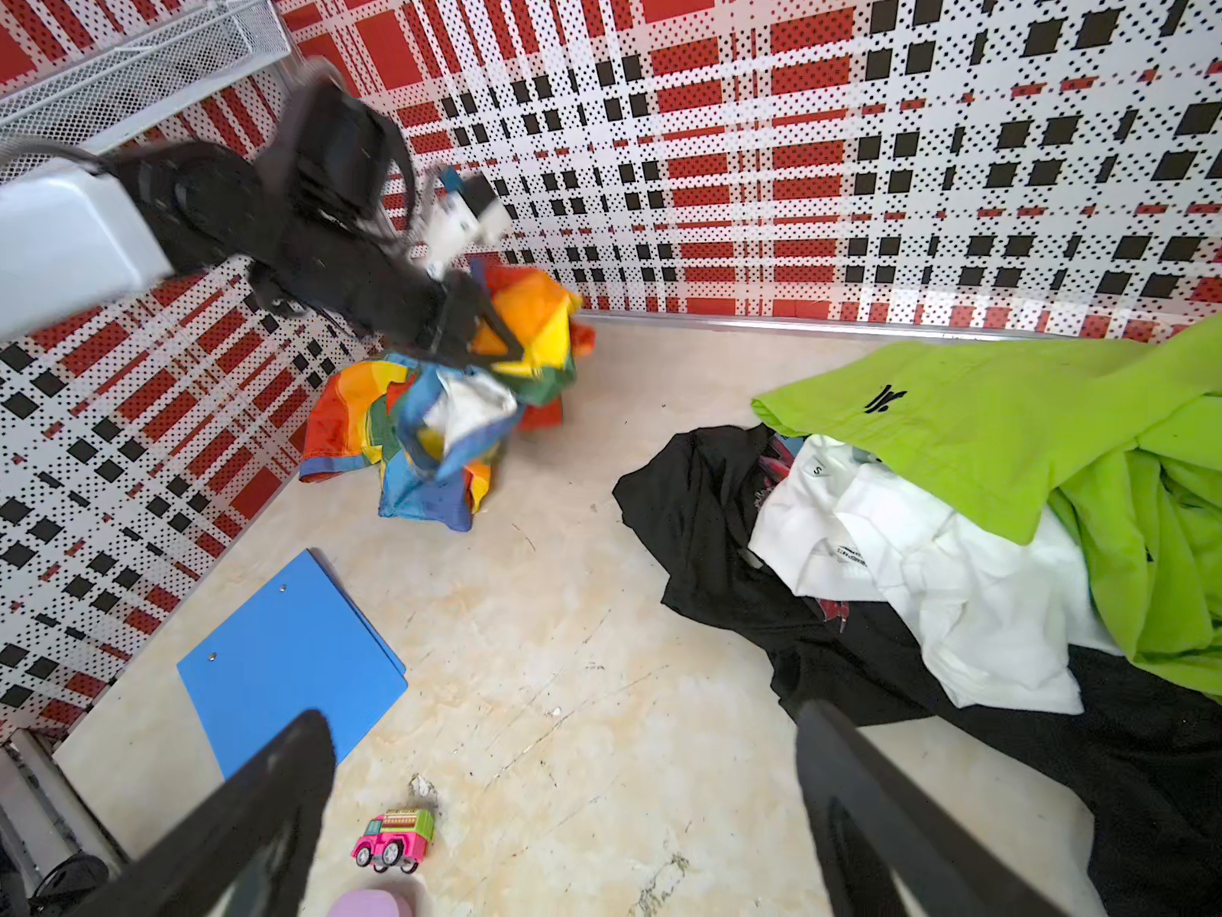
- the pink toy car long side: 5.2 centimetres
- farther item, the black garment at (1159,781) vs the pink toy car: the pink toy car
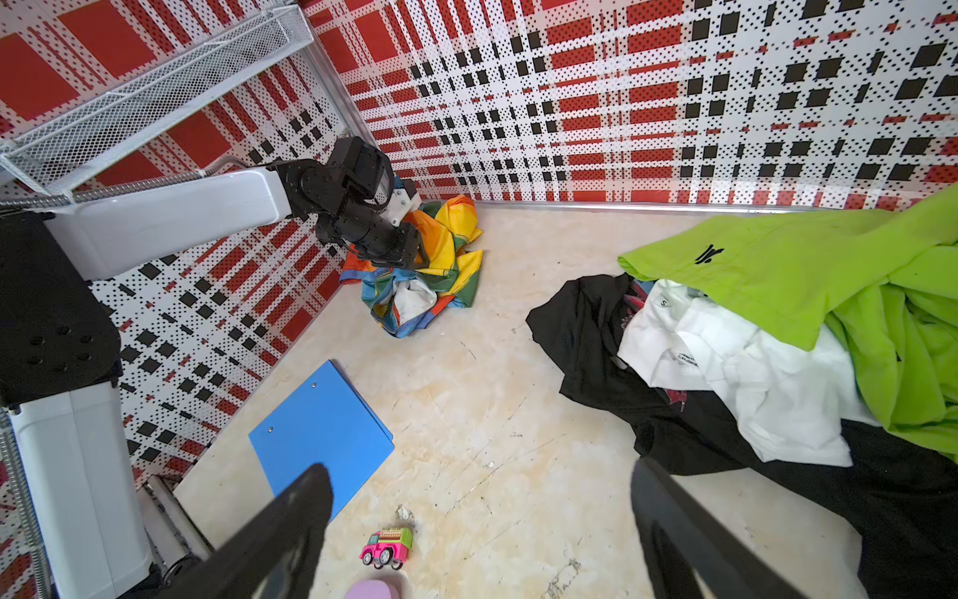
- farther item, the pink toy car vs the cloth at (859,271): the pink toy car
